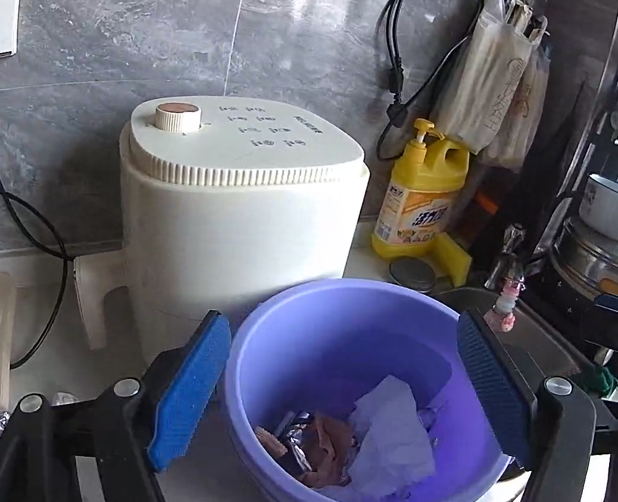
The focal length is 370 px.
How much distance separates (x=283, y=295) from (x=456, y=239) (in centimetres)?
53.8

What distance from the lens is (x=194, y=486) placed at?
273 mm

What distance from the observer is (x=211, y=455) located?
0.998 ft

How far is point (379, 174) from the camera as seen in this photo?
0.590 meters

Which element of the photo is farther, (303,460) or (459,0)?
(459,0)

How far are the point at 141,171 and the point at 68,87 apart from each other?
22.0 centimetres

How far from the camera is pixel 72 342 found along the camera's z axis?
0.361 meters

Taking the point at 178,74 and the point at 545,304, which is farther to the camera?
the point at 545,304

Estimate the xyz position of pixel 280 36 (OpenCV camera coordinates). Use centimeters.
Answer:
(-3.9, -25.7, 38.9)

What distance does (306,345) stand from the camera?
0.298 m

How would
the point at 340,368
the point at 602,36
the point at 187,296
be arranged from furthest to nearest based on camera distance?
the point at 602,36 > the point at 340,368 > the point at 187,296

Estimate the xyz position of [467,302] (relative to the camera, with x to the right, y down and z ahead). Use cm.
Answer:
(26.7, 9.1, 58.1)

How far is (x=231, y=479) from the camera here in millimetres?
288

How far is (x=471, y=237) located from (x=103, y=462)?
0.731 meters

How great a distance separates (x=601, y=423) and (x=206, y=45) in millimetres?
448

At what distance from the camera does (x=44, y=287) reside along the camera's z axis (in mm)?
409

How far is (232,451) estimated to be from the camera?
0.312 m

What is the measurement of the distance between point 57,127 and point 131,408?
1.324 ft

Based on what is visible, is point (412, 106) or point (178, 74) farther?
point (412, 106)

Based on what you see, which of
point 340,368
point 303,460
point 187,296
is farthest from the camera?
point 340,368

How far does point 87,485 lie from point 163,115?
1.087 ft

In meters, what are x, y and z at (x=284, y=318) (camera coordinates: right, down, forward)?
(-0.018, 0.049, 0.266)

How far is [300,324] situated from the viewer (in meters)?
0.282
